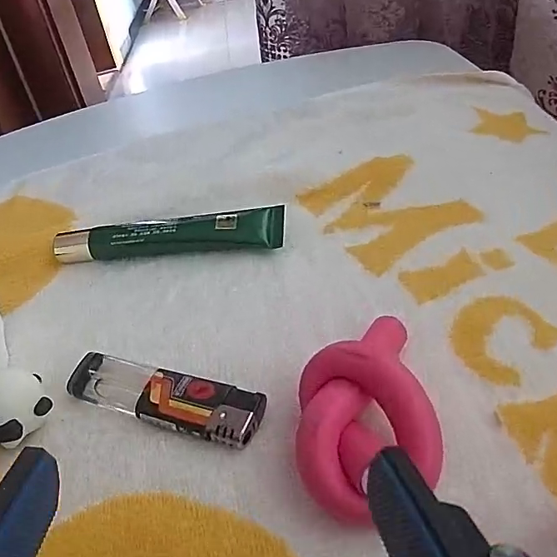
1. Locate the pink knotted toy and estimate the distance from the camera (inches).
column 360, row 419, 6.4 in
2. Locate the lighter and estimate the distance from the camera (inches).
column 168, row 400, 7.5 in
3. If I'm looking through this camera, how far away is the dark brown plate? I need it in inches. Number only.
Not in view
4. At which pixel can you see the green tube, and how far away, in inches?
column 172, row 236, 10.1 in
